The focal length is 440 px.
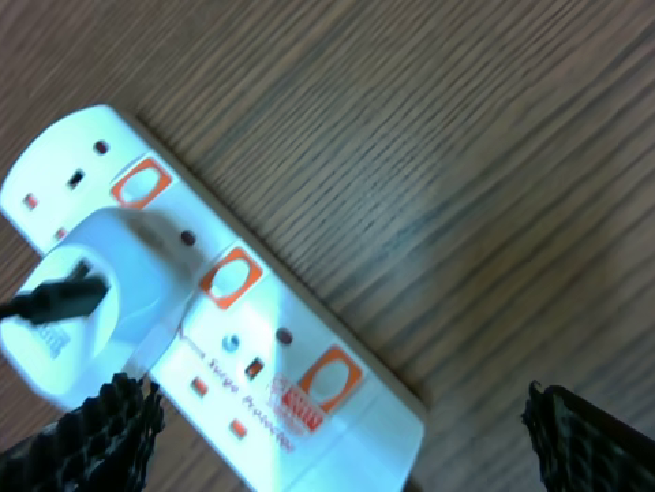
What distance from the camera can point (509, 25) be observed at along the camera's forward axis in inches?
6.83

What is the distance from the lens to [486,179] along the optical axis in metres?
0.176

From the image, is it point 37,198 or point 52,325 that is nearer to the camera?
point 52,325

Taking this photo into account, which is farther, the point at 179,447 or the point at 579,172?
the point at 179,447

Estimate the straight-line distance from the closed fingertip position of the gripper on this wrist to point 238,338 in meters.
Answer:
0.090

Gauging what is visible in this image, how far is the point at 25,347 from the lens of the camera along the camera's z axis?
0.532 feet

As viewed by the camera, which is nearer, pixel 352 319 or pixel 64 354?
pixel 64 354

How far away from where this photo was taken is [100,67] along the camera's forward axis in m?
0.219

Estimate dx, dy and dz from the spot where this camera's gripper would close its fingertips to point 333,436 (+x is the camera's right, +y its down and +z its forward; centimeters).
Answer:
(-0.3, 3.7, 7.1)

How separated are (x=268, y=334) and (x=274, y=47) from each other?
0.125 m

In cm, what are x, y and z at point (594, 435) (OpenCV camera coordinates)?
(4.6, 3.2, 7.3)

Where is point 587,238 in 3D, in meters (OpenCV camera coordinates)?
(0.102, -0.003, 0.166)

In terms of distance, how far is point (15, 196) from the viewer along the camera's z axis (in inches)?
7.86

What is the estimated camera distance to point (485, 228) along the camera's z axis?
0.578 feet

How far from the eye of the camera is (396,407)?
0.165m

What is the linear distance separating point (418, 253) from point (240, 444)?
0.104 meters

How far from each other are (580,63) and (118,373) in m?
0.209

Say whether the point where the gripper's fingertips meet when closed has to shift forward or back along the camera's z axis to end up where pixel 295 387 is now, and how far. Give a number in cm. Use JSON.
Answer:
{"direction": "forward", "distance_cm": 7.5}

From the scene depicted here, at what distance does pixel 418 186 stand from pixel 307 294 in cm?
6.4

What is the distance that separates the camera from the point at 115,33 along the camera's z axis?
0.713 ft

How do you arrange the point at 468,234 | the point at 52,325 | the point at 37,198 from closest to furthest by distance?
the point at 52,325 < the point at 468,234 < the point at 37,198

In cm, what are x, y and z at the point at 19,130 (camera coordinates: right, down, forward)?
(-15.5, -5.8, 23.1)

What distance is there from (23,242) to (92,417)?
0.193m

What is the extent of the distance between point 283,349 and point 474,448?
0.088 m

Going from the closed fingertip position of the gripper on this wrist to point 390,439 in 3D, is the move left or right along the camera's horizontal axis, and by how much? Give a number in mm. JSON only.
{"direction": "right", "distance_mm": 19}

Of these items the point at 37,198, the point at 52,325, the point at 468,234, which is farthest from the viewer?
the point at 37,198

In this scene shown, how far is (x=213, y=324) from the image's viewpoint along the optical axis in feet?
0.582
